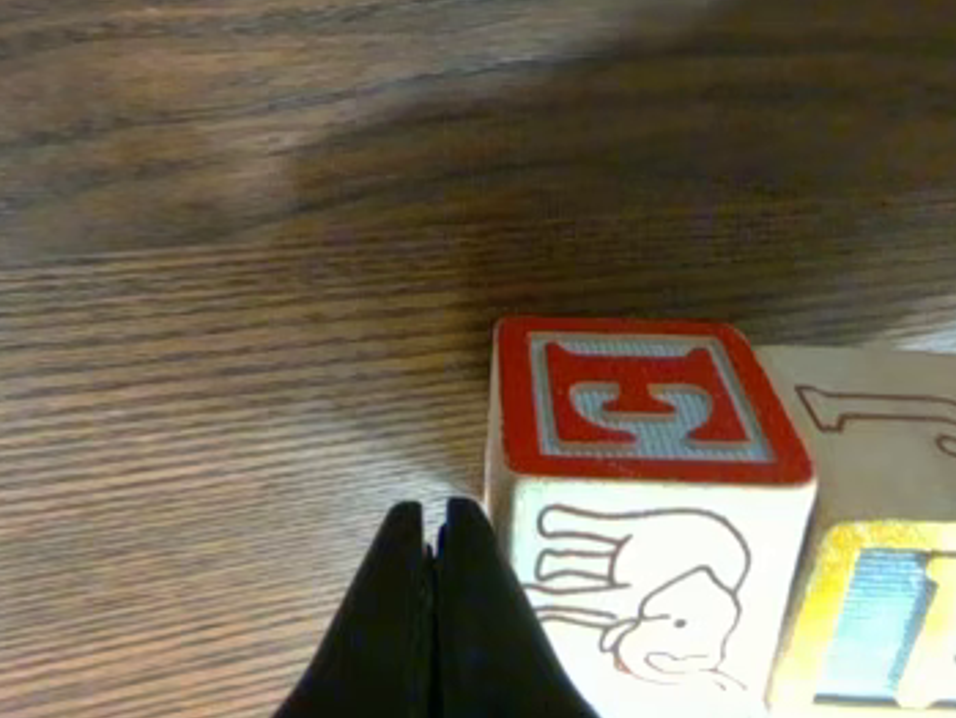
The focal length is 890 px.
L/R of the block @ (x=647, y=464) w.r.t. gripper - Right.
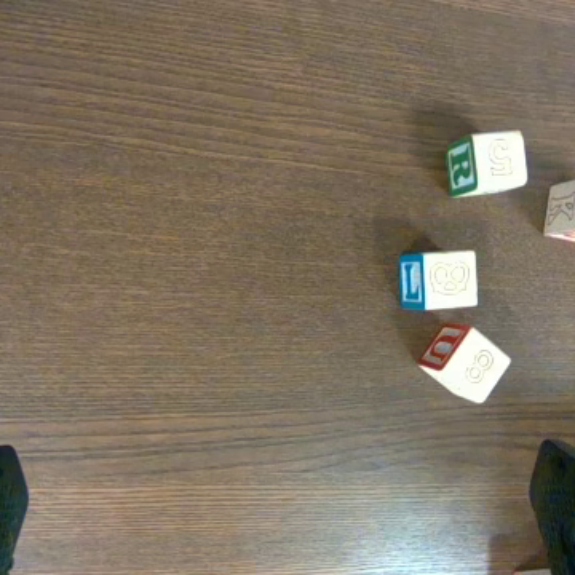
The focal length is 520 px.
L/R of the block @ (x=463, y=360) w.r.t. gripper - Right.
